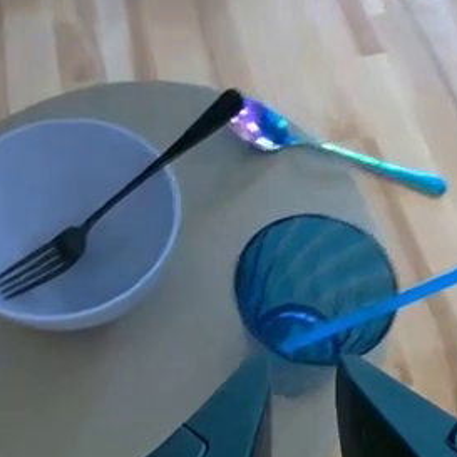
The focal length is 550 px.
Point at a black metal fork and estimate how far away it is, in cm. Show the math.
Location: (49, 261)
Endpoints: (3, 295), (241, 103)
Span in pixels = √((241 - 3)² + (295 - 103)²) = 306 px
Physical span ≈ 20.4 cm
Depth = focal length × physical span / span in pixels = 550 × 20.4 / 306 = 36.7 cm
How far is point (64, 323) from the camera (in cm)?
31.8
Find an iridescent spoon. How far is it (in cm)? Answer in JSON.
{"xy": [260, 126], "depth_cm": 45.6}
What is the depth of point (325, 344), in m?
0.32
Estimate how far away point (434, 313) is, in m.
0.41
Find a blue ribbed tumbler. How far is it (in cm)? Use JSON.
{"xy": [312, 267], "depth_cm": 34.3}
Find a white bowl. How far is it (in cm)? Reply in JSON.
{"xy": [34, 183], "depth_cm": 37.8}
